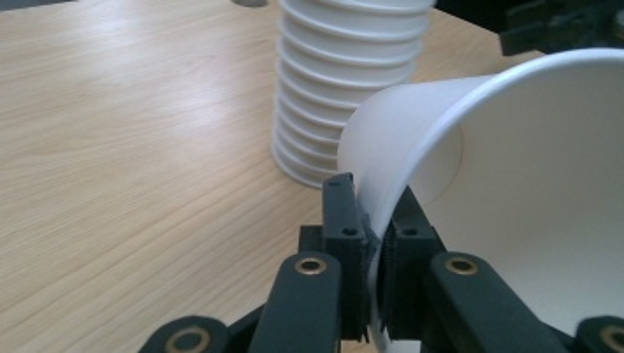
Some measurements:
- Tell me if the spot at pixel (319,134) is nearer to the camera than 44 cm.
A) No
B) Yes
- B
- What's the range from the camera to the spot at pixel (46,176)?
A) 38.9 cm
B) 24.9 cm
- B
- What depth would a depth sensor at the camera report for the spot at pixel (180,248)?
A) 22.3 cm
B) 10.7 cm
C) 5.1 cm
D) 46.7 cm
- A
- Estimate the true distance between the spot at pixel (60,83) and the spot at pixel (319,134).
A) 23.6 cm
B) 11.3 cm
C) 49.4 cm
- A
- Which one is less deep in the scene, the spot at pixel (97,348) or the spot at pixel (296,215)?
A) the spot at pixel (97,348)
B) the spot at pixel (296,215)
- A
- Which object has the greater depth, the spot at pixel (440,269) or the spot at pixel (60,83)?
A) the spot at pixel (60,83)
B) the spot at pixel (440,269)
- A
